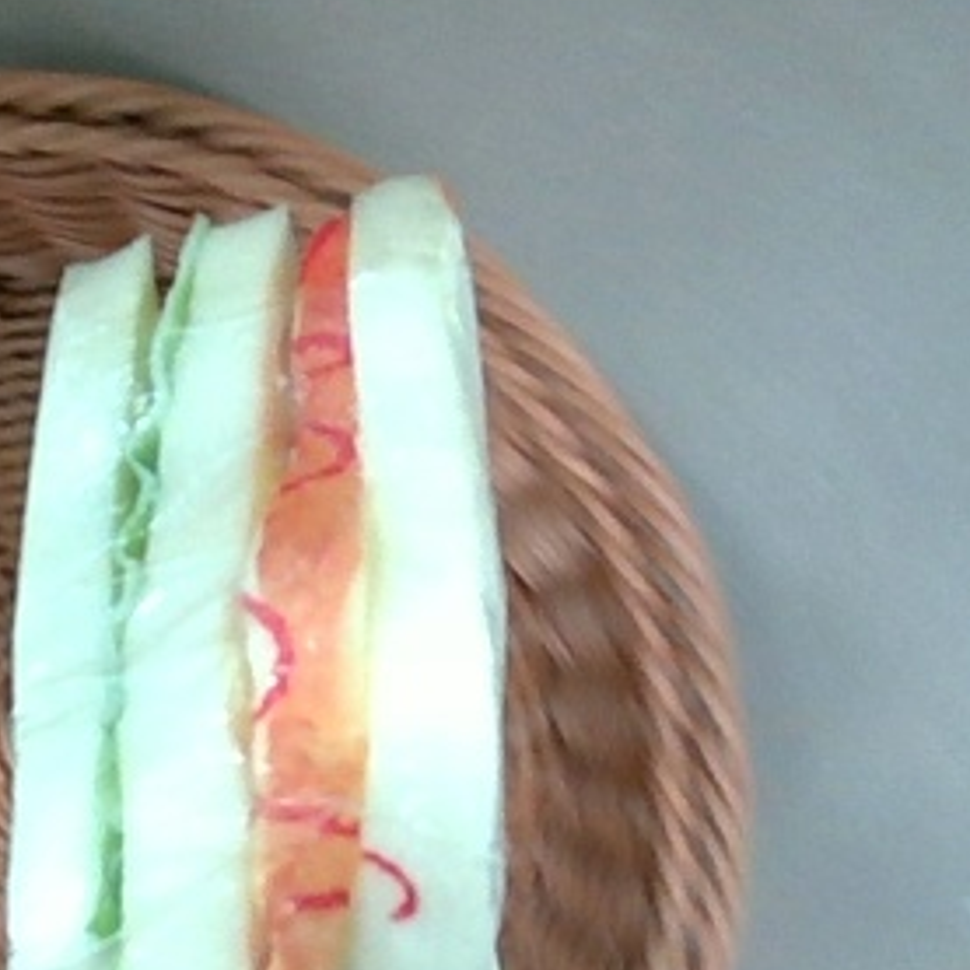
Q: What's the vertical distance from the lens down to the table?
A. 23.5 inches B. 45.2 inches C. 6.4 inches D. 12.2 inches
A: D
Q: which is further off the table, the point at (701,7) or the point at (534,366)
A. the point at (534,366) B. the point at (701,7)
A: A
